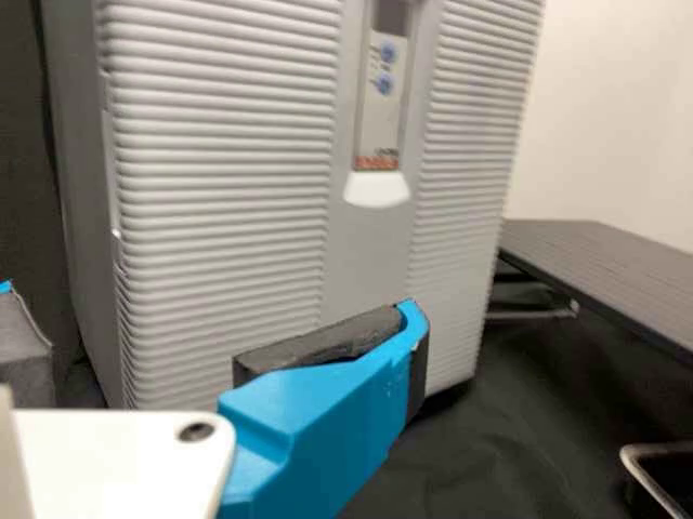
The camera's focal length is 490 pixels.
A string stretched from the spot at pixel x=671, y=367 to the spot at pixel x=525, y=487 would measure 30.6 cm.
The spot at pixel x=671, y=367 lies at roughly 57.1 cm from the camera.
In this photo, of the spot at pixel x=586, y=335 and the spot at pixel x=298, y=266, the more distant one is the spot at pixel x=586, y=335.
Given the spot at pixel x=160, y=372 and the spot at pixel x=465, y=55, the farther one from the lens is the spot at pixel x=465, y=55.
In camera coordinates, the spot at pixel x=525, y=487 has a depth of 38.9 cm.
